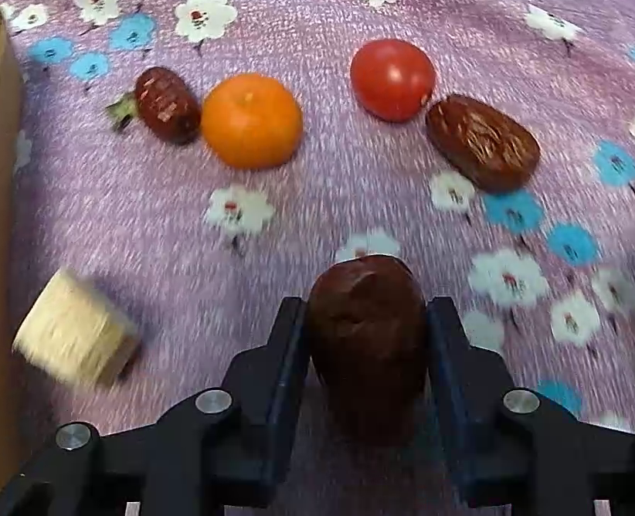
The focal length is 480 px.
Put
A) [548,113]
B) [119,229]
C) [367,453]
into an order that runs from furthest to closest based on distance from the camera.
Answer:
[548,113]
[119,229]
[367,453]

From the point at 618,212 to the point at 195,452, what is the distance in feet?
0.576

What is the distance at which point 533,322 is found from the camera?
0.478 ft

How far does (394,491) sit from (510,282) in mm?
78

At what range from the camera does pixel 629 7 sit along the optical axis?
229mm

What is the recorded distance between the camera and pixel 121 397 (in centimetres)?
12.9

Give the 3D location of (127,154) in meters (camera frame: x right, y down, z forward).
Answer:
(-0.070, -0.035, 0.161)

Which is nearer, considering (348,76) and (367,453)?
(367,453)

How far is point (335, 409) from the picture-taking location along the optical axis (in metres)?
0.119

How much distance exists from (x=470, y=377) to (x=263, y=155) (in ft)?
0.317

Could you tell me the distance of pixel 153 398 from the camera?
0.425ft

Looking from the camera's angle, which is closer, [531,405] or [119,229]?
[531,405]

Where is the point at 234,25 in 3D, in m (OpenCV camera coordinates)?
(-0.037, -0.097, 0.183)

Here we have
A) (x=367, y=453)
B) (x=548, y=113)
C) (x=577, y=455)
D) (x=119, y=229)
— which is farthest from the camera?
(x=548, y=113)

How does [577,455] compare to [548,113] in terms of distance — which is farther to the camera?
[548,113]

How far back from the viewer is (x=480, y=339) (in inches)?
5.60

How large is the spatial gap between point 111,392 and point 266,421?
72 millimetres

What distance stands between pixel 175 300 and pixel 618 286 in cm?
15.5

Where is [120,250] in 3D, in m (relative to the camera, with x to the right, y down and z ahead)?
(-0.064, -0.001, 0.147)

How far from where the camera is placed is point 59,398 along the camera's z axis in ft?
0.414

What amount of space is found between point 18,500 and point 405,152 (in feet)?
0.517

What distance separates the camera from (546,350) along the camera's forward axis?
0.466 feet

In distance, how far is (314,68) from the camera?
0.182 meters
